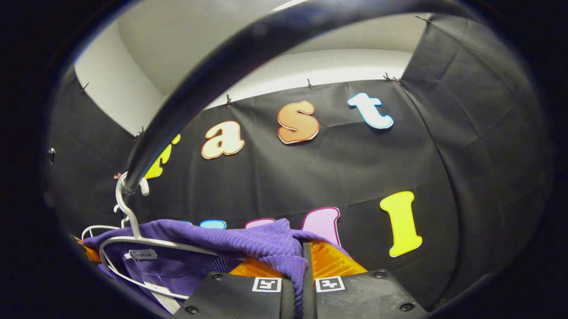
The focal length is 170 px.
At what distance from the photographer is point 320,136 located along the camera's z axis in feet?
2.308

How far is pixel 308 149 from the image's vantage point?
68.2 cm

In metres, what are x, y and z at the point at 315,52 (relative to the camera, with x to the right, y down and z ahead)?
(0.345, -1.446, 1.582)

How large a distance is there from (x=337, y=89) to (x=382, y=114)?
12.38 inches

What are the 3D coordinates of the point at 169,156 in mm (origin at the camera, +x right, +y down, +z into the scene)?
(-645, -12, 785)

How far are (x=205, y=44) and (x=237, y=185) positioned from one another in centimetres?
186.3

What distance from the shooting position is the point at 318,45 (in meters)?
1.525

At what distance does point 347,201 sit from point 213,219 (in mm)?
511

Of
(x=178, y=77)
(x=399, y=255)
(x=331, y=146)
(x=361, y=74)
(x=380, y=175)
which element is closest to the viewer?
(x=399, y=255)

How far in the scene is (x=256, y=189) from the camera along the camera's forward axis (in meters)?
0.624

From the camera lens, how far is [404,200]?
0.489 metres

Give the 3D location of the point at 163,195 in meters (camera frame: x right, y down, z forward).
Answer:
(-0.607, 0.207, 0.666)

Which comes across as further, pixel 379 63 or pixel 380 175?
pixel 379 63

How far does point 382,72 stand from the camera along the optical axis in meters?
1.221

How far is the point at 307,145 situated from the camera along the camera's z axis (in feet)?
2.271

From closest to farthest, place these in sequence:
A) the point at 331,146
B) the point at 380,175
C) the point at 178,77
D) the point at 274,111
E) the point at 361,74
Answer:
the point at 380,175
the point at 331,146
the point at 274,111
the point at 361,74
the point at 178,77

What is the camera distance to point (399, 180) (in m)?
0.536

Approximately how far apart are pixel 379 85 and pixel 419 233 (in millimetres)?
971

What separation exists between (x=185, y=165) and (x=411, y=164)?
1.047 m

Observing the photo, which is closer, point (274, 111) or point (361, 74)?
point (274, 111)

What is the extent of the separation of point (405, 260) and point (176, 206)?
968 mm

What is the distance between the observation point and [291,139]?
0.721 metres

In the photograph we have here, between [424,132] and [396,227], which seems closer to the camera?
[396,227]
